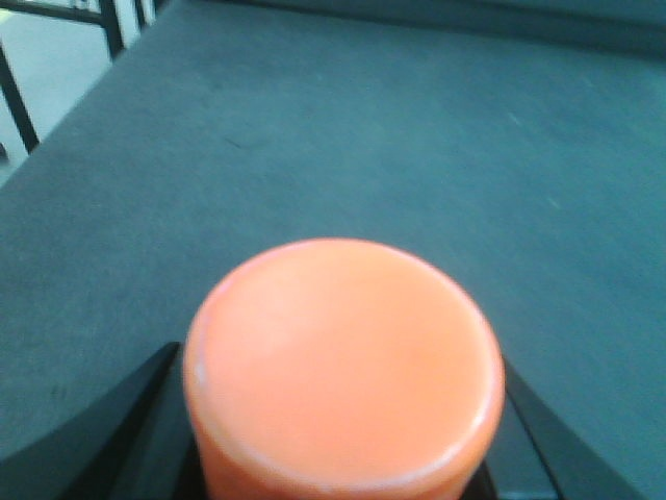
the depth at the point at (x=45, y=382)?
Approx. 28.2 centimeters.
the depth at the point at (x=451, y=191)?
Approx. 41.3 centimeters.
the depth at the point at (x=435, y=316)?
Approx. 8.8 centimeters.
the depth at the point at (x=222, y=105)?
Approx. 47.7 centimeters.
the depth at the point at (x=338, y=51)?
Approx. 56.3 centimeters.
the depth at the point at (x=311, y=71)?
Approx. 53.0 centimeters.
